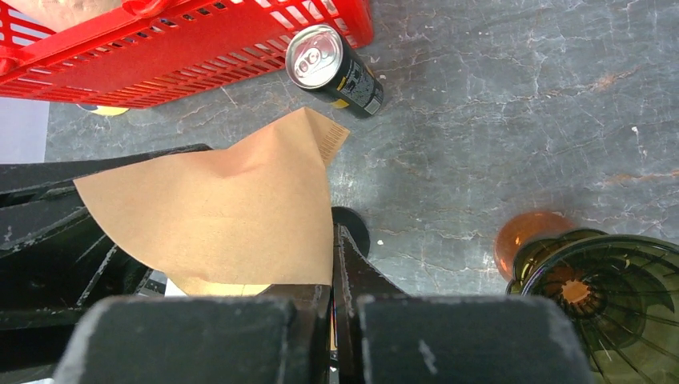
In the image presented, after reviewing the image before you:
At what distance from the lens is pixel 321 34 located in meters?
0.291

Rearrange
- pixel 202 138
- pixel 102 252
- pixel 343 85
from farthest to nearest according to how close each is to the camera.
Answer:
pixel 202 138 > pixel 343 85 > pixel 102 252

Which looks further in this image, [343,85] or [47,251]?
[343,85]

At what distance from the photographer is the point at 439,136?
0.403 m

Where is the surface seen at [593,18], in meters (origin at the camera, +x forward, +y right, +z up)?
(0.350, 0.262, 0.179)

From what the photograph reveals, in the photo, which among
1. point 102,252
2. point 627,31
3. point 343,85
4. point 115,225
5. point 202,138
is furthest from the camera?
point 202,138

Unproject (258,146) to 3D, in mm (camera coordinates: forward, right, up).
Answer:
(124, -29, 17)

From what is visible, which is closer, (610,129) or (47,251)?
(47,251)

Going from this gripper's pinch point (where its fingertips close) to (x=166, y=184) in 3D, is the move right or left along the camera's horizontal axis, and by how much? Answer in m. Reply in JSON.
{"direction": "left", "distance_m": 0.057}

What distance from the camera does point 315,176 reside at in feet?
0.389

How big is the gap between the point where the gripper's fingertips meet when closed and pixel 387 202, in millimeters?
283

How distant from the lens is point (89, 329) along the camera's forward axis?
3.3 centimetres

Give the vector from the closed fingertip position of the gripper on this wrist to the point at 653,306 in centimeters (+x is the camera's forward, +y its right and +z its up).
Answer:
(5.7, 19.3, -5.1)

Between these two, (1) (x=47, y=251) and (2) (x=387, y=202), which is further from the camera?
(2) (x=387, y=202)

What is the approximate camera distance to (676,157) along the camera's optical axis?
333mm

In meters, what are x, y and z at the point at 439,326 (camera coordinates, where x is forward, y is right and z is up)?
(0.032, 0.009, -0.013)

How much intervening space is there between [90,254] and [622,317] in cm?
30.5

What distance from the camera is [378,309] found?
0.034m

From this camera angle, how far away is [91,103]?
451 millimetres

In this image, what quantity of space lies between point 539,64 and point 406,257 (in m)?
0.260

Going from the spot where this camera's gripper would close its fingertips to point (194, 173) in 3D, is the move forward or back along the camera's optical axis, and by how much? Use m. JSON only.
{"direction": "back", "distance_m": 0.029}

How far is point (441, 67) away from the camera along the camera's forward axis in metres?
0.400

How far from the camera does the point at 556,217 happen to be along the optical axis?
35.8cm

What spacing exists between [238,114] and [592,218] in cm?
45.1

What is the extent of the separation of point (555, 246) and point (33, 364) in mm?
293

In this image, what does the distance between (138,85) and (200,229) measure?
390mm

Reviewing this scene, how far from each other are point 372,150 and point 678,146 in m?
0.303
